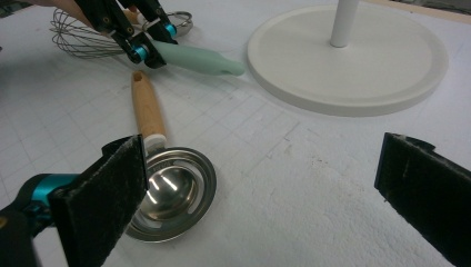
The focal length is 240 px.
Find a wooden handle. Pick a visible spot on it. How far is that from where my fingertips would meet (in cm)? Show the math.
Where the fingertips would meet: at (254, 151), depth ≈ 11.2 cm
Wooden handle: at (149, 119), depth ≈ 20.8 cm
Forward = object depth - fingertip depth = 20.8 - 11.2 = 9.6 cm
Right of the fingertips ≈ -8.3 cm
Down from the fingertips ≈ -2.0 cm
Distance = √(forward² + right² + down²) = √(9.6² + (-8.3)² + (-2.0)²) = 12.8 cm
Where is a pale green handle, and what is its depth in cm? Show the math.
Pixel: (201, 60)
Edge pixels: (160, 52), (243, 69)
Apparent span = √((243 - 160)² + (69 - 52)²) = 85 px
True span ≈ 9.3 cm
Distance = focal length × true span / apparent span = 240 × 9.3 / 85 = 26.3 cm
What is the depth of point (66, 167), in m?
0.21
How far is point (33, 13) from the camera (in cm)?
47.0
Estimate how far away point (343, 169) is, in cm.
17.9
